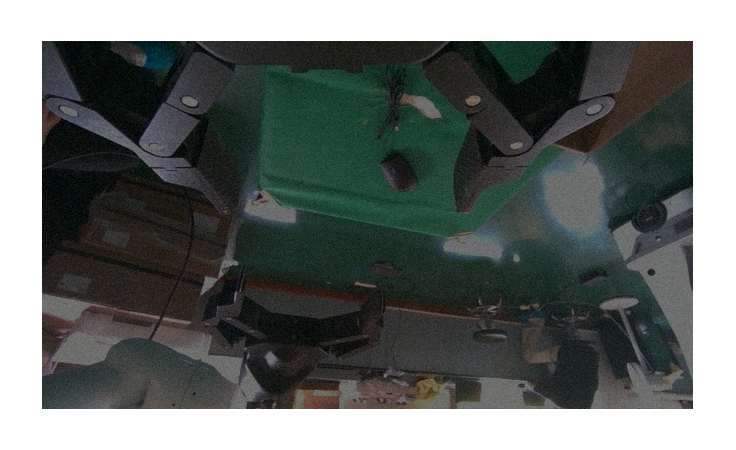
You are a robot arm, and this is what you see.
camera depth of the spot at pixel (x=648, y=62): 516 millimeters
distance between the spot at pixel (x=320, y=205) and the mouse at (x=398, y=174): 249 millimeters
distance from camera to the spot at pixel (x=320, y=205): 879 millimeters
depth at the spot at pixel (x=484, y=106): 87 millimeters
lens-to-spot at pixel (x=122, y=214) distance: 1856 millimeters
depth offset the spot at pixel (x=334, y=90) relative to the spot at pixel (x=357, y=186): -218 millimeters
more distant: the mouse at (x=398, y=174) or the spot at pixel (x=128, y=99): The mouse at (x=398, y=174)
